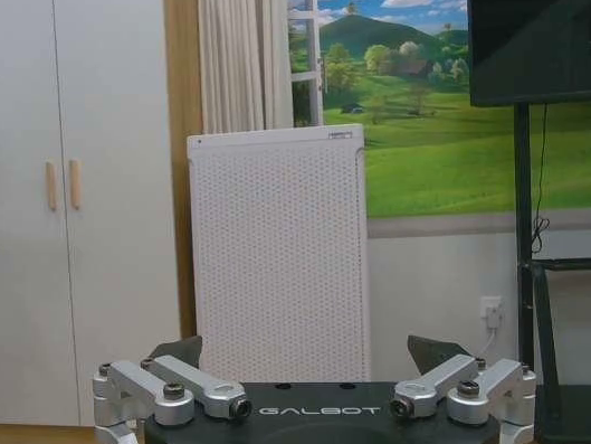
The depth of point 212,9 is 1.8 meters.
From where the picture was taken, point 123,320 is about 1.5 meters away.
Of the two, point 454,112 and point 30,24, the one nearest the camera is point 30,24.
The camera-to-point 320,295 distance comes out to 1.4 meters.
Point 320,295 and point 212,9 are 1.2 meters apart.
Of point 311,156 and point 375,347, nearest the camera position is point 311,156.
